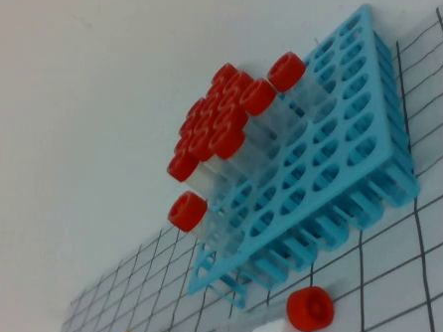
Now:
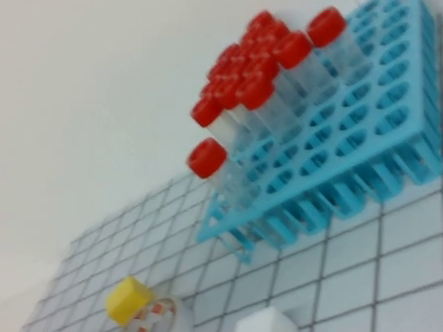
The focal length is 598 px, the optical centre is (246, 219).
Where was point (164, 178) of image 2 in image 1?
[154, 229]
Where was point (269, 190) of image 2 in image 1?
[253, 233]
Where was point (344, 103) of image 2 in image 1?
[314, 140]
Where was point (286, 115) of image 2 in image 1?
[260, 159]
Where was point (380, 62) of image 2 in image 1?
[343, 97]
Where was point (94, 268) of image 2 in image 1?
[95, 327]
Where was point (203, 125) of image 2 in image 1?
[180, 180]
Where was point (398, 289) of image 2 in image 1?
[384, 315]
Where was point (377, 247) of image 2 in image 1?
[361, 275]
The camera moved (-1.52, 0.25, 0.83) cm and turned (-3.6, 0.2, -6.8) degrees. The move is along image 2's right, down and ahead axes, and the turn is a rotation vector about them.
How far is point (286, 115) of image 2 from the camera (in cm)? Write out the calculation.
In image 1: (260, 159)
Lens distortion: small
With the camera's turn undone = (260, 159) rotated by (3.6, -0.2, 6.8) degrees = (267, 123)
Parallax in x = 267 - 286 = -19 px
Pixels from centre = 267 - 246 = 21 px
Depth = (focal length * move right - pixels from centre * move ahead) / parallax = (598 * (-1.52) - 21 * 0.83) / (-19) = (-908.96 - 17.43) / (-19) = -926.39 / (-19) = 48.8 cm
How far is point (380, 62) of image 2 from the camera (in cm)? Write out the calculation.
In image 1: (343, 97)
Lens distortion: small
With the camera's turn undone = (343, 97) rotated by (3.6, -0.2, 6.8) degrees = (358, 70)
Parallax in x = 358 - 380 = -22 px
Pixels from centre = 358 - 246 = 112 px
Depth = (focal length * move right - pixels from centre * move ahead) / parallax = (598 * (-1.52) - 112 * 0.83) / (-22) = (-908.96 - 92.96) / (-22) = -1001.92 / (-22) = 45.5 cm
